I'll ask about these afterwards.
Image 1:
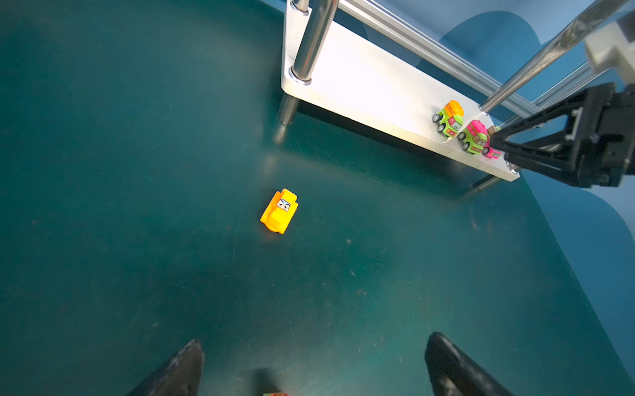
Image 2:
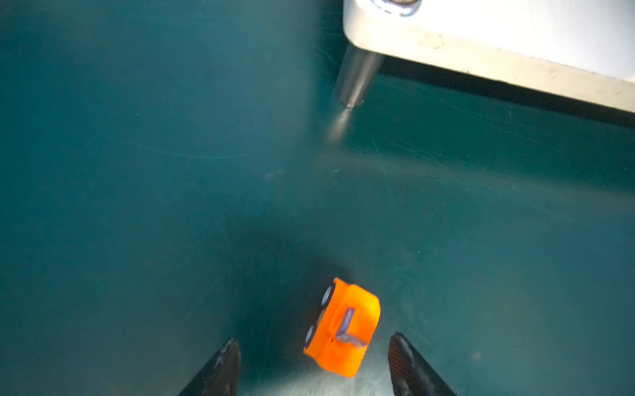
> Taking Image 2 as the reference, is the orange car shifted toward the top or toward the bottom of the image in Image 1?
Toward the top
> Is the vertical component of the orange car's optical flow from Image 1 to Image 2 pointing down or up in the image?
Down
